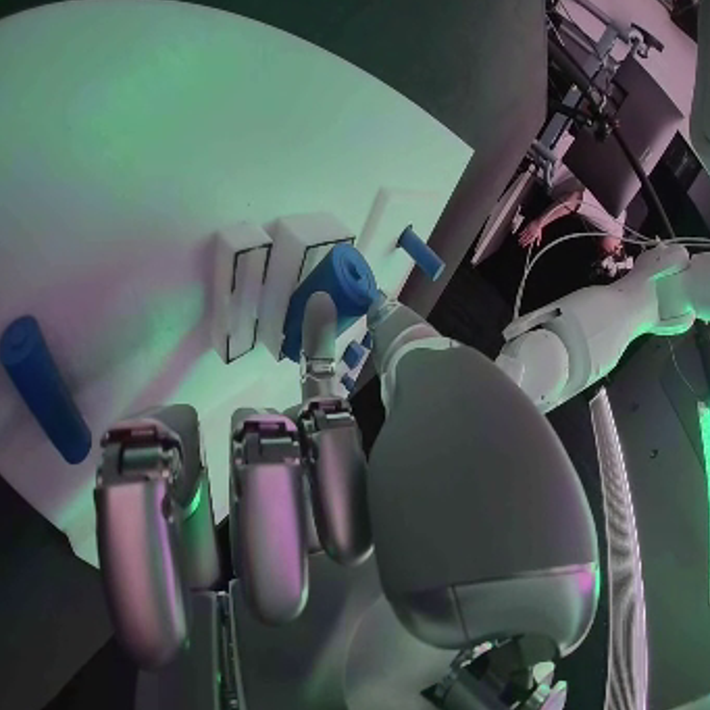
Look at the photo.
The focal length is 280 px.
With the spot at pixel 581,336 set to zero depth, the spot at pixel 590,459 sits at one hundred fifty-eight centimetres.
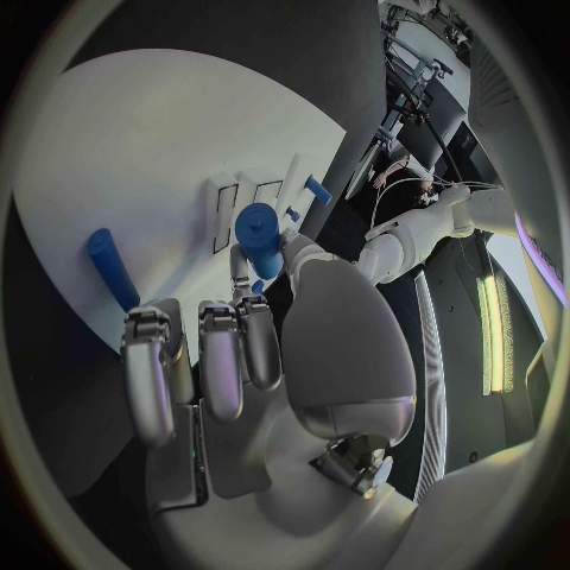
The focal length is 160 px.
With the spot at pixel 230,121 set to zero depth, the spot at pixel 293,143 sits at seven centimetres.
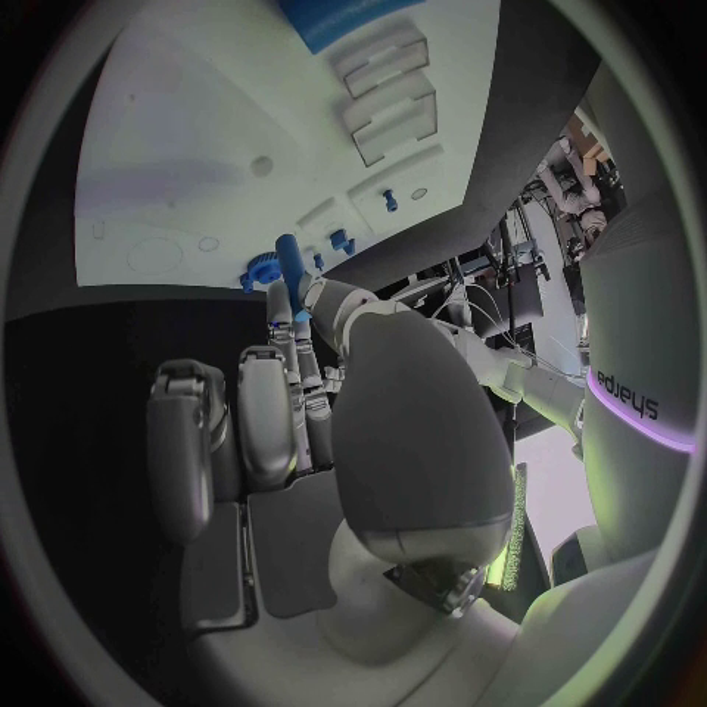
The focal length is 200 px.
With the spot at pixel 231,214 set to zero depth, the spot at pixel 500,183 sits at eight centimetres.
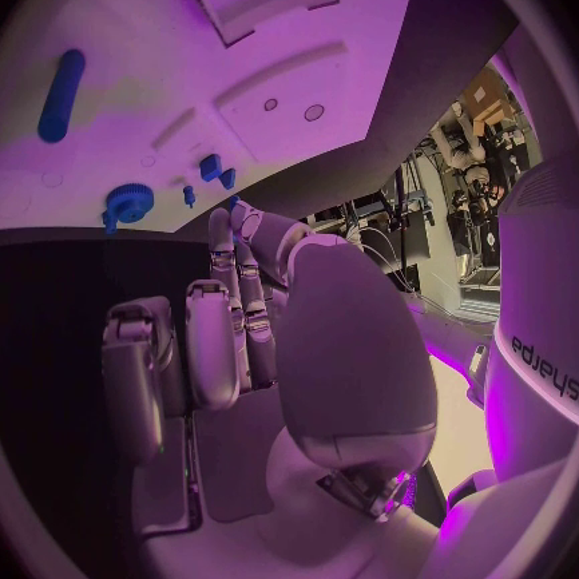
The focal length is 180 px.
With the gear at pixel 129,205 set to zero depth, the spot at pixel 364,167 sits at twenty-one centimetres.
